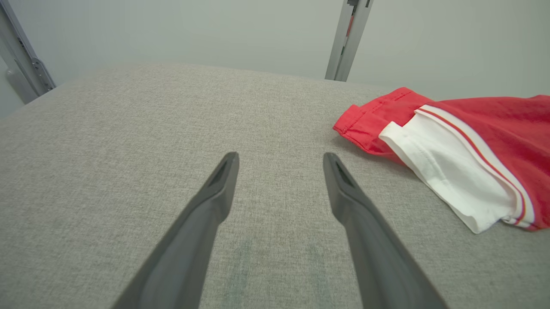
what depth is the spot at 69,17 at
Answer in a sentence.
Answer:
Its depth is about 23.0 in.
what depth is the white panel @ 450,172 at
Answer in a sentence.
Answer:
Its depth is about 7.7 in.
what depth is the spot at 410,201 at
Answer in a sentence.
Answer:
Its depth is about 7.3 in.
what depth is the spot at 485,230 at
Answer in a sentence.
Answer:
Its depth is about 6.7 in.
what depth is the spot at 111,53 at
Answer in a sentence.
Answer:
Its depth is about 25.6 in.
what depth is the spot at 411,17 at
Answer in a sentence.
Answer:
Its depth is about 22.1 in.
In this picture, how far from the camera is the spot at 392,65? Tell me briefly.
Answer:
25.6 in, roughly.
